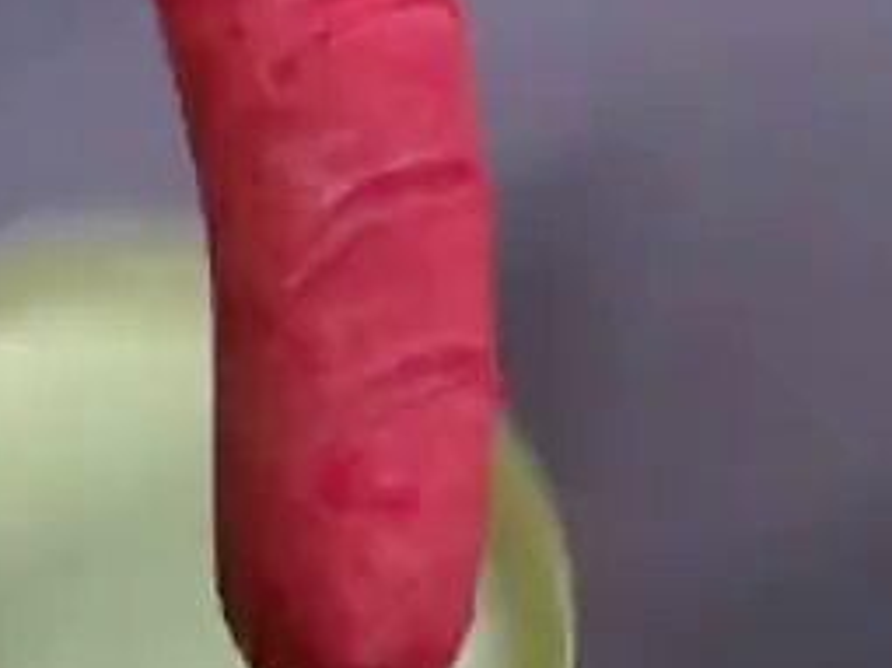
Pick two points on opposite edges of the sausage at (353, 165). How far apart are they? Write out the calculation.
Real span ~ 2.5 cm
Endpoints: (201, 189), (482, 146)
Span in pixels = sqrt((482 - 201)**2 + (189 - 146)**2) = 284 px
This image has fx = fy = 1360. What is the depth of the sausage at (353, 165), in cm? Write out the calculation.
Depth = focal length * real span / span in pixels = 1360 * 2.5 / 284 = 12.0 cm
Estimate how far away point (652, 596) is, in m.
0.317
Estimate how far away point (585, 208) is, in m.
0.293
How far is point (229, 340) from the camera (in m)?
0.119
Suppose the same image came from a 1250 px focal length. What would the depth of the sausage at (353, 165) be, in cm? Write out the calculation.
Depth = focal length * real span / span in pixels = 1250 * 2.5 / 284 = 11.0 cm
